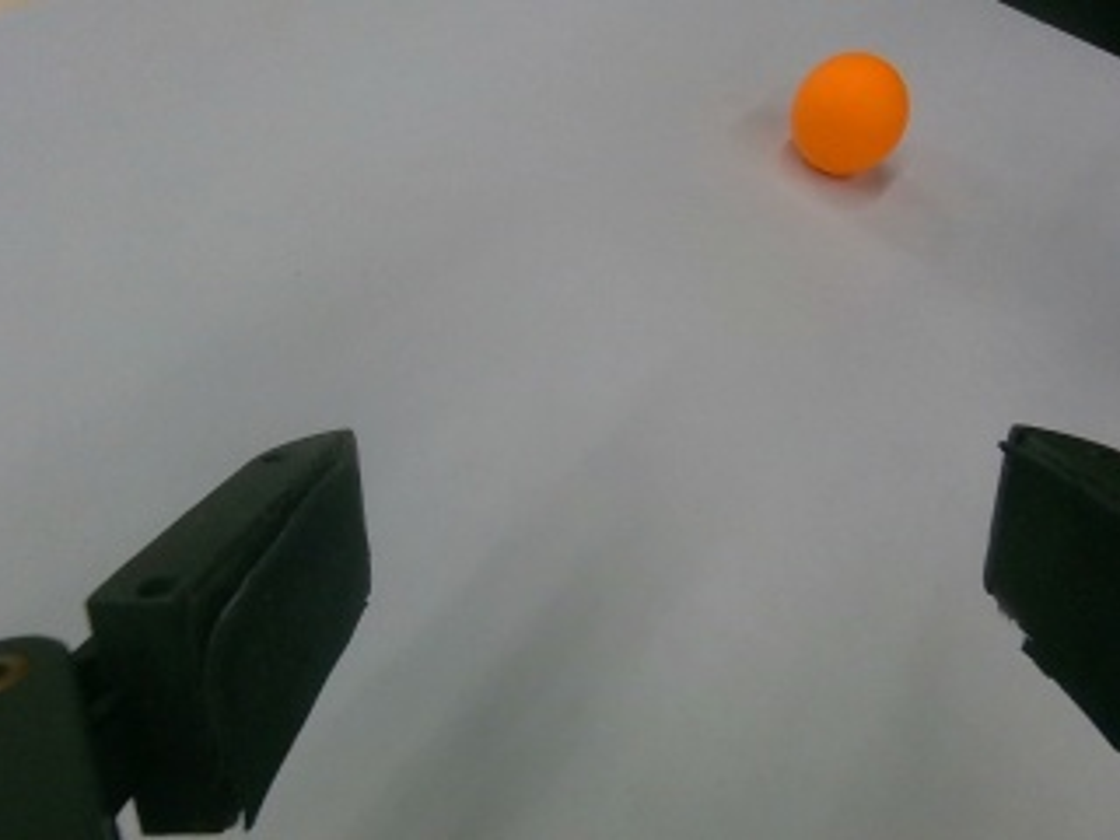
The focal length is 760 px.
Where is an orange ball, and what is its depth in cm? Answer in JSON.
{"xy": [852, 113], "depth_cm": 25.3}
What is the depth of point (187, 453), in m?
0.177
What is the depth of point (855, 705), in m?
0.168
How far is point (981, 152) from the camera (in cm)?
30.2
